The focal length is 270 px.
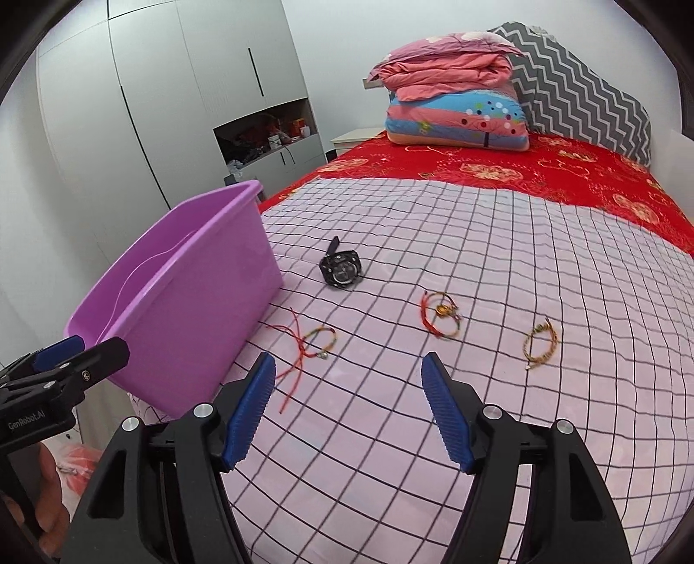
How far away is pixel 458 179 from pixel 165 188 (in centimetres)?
155.3

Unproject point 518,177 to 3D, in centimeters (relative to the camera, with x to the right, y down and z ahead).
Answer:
(53.9, -37.8, 66.1)

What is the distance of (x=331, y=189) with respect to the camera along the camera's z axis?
2.510 feet

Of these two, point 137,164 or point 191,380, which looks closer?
point 191,380

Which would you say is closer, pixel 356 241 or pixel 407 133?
pixel 356 241

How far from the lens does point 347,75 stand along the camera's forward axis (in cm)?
158.8

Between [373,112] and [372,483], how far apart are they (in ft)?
7.436

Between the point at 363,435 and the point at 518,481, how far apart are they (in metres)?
0.174

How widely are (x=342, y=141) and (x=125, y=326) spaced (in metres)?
1.892

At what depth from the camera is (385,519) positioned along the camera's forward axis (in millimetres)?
181

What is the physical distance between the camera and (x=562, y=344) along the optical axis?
0.856ft

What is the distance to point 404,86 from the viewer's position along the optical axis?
2.805 feet

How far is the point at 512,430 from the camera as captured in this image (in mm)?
63

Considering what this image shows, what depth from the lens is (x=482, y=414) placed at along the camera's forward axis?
71 millimetres

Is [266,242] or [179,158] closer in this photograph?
[266,242]

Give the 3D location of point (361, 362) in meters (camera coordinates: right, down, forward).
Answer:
(0.016, 0.082, 0.323)

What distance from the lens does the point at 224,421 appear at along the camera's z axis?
0.072m

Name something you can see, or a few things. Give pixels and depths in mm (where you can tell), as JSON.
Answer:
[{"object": "red-and-gold bracelet", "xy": [442, 313]}, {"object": "black watch", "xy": [341, 269], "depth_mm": 418}, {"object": "grey zigzag pillow", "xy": [577, 100]}, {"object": "purple plastic bin", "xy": [203, 303], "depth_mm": 289}, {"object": "gold braided bracelet", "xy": [540, 343]}]
